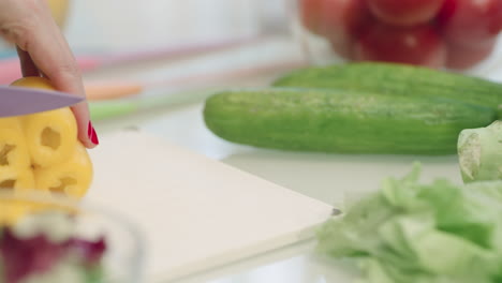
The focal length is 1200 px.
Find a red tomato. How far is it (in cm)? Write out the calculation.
Pixel: (401, 45)
Edge pixels: (357, 42), (445, 48)
Span in pixels = √((445 - 357)² + (48 - 42)²) = 88 px
True span ≈ 6.7 cm
Distance = focal length × true span / span in pixels = 1200 × 6.7 / 88 = 91.4 cm
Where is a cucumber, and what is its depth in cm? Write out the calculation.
Pixel: (341, 121)
Edge pixels: (204, 115), (489, 123)
Span in pixels = √((489 - 204)² + (123 - 115)²) = 285 px
True span ≈ 18.0 cm
Distance = focal length × true span / span in pixels = 1200 × 18.0 / 285 = 75.8 cm
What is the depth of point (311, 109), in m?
0.76
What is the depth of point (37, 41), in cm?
66.7
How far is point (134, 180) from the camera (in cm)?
71.8
